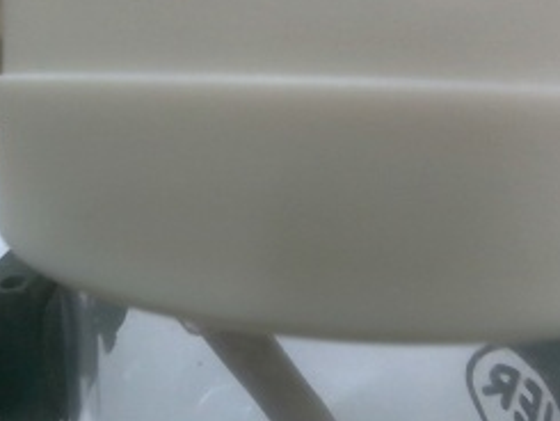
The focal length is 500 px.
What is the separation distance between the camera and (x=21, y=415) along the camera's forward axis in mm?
77

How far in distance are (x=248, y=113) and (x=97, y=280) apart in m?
0.028

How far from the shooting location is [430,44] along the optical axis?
0.166 feet

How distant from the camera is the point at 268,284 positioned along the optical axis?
0.174 ft

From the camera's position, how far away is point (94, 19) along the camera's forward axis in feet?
0.191

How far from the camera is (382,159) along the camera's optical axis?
50mm

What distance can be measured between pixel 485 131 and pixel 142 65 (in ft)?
0.125

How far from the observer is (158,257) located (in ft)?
0.184

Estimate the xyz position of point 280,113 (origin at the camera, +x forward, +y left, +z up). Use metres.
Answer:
(0.049, 0.000, 0.010)

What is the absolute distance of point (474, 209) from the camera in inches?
2.01

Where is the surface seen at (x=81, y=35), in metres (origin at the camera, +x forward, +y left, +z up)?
(0.060, 0.025, 0.022)

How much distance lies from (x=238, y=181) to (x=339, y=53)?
0.056ft

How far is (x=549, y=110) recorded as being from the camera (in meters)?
0.050

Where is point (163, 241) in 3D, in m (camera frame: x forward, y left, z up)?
(0.056, 0.013, -0.003)

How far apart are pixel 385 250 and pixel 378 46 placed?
0.069 feet

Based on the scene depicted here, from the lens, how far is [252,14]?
0.052m
